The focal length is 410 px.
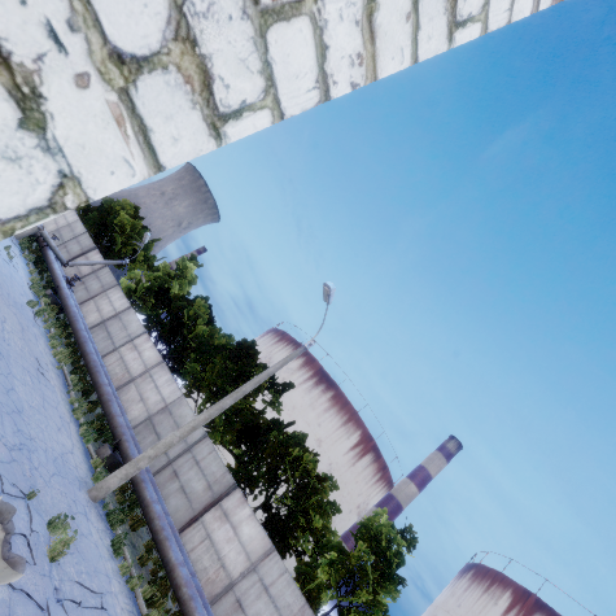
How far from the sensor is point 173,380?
2287cm

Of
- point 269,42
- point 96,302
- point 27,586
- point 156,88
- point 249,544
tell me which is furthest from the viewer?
point 96,302

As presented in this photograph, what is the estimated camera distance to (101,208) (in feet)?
134

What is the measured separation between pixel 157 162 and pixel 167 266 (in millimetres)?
38473

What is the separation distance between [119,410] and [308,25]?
68.3 ft

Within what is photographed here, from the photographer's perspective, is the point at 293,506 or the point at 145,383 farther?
the point at 145,383

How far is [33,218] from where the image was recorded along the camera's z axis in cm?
128

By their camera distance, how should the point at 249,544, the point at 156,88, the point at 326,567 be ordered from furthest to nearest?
the point at 326,567 → the point at 249,544 → the point at 156,88

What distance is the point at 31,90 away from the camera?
1098 mm

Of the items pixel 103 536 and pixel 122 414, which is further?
pixel 122 414

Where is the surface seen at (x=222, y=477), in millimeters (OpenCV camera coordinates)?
(-3647, 7153, 18750)

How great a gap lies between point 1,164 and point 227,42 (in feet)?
2.55

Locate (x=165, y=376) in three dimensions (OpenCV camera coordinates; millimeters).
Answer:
(-7682, 3557, 23132)

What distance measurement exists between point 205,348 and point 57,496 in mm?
14471

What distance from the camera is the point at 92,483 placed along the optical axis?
590 inches

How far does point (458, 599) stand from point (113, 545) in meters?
83.8

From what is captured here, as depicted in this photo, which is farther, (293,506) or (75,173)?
(293,506)

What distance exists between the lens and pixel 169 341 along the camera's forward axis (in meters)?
31.0

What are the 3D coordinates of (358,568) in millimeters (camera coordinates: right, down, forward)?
(2076, 10393, 17867)

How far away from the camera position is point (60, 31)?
3.48ft

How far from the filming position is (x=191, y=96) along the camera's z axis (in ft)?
4.40

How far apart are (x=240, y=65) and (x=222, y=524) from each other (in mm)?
19031

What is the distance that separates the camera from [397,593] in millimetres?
17140
